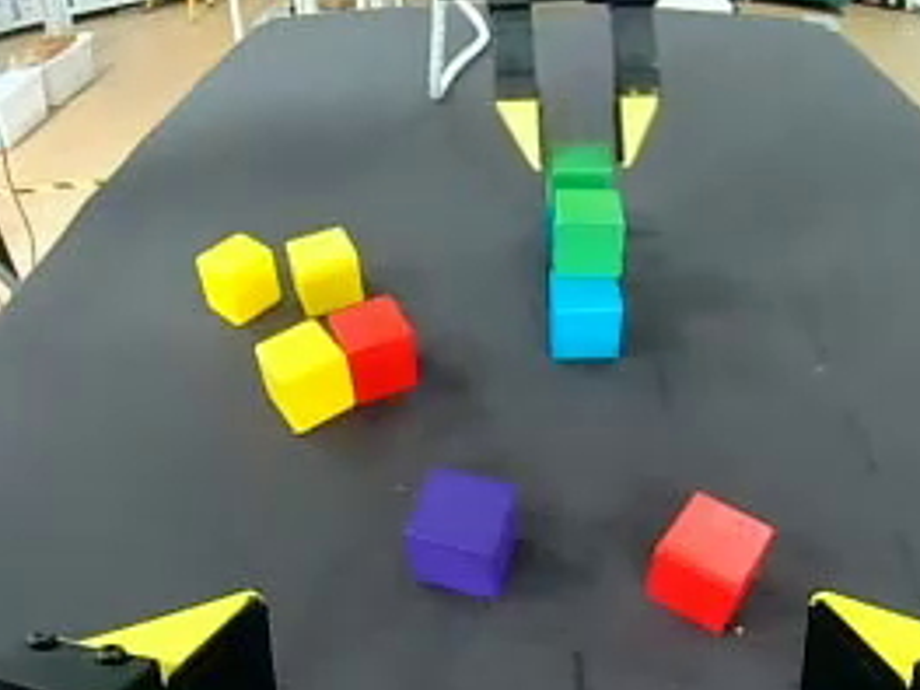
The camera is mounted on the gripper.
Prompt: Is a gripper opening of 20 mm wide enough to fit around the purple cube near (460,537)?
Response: no

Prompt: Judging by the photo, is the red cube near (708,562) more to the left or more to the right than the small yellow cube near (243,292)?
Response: right

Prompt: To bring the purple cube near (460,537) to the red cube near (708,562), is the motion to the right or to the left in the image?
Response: right

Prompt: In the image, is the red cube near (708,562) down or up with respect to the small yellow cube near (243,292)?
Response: down

